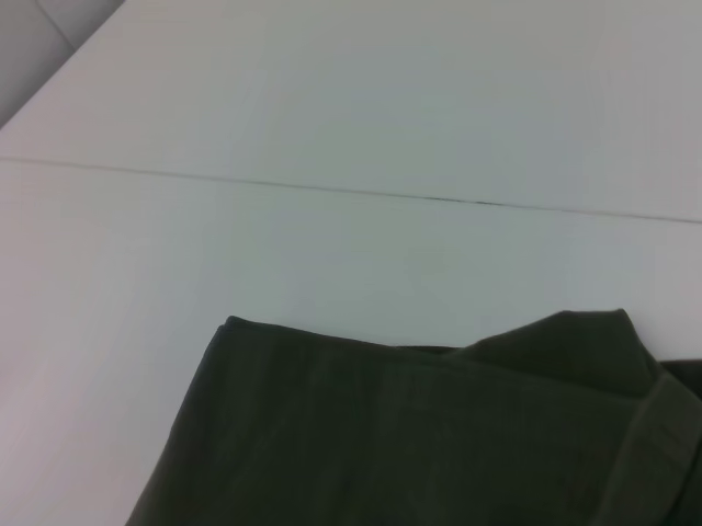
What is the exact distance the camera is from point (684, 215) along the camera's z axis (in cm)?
32.6

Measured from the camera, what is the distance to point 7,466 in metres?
0.41

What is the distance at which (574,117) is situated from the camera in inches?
15.75

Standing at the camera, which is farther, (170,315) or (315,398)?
(170,315)

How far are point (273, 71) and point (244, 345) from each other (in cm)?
34.0

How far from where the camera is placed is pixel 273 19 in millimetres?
655

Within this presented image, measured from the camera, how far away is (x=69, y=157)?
2.124ft

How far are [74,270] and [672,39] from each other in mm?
447

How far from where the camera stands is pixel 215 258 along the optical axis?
1.491ft

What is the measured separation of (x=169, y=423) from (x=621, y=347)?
244 mm

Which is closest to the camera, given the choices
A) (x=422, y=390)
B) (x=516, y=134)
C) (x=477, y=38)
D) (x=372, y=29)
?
(x=422, y=390)

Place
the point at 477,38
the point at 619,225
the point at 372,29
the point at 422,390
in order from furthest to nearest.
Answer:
the point at 372,29 > the point at 477,38 > the point at 619,225 > the point at 422,390

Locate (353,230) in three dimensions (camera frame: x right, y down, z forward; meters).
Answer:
(-0.002, -0.022, 0.416)

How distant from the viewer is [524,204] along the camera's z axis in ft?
1.22

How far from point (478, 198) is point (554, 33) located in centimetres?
15.2

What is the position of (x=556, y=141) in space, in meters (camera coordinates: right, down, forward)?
(0.117, -0.072, 0.393)

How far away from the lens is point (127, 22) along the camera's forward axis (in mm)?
815

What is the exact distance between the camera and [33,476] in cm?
39.1

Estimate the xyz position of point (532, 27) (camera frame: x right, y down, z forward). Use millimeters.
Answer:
(124, -168, 473)

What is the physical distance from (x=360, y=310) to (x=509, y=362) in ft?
0.38

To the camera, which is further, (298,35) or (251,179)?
(298,35)

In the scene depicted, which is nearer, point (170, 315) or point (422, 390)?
point (422, 390)

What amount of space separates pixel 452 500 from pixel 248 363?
121 millimetres
